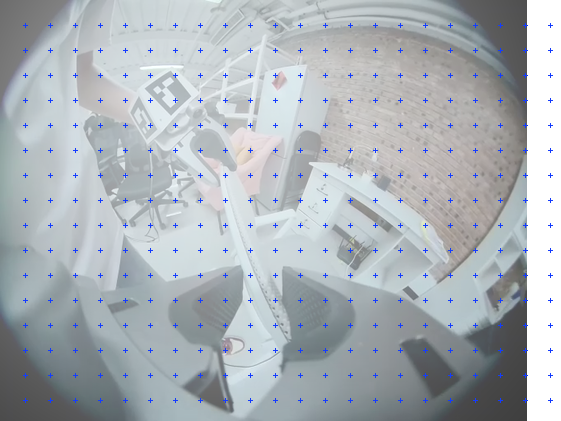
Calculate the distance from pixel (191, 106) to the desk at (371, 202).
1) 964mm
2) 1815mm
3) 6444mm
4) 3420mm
1
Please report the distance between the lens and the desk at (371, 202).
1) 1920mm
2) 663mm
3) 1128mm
2
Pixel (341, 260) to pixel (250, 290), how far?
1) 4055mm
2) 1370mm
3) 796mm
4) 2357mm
2
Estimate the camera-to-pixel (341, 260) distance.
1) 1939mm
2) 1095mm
2
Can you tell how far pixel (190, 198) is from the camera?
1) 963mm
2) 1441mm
2
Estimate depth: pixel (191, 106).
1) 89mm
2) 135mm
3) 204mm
2
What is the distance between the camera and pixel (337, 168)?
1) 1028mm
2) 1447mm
1
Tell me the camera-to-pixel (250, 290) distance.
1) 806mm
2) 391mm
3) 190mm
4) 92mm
4
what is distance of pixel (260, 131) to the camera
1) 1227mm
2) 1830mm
1
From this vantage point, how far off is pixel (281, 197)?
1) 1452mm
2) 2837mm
1
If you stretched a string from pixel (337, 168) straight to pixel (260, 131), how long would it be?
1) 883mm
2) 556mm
1
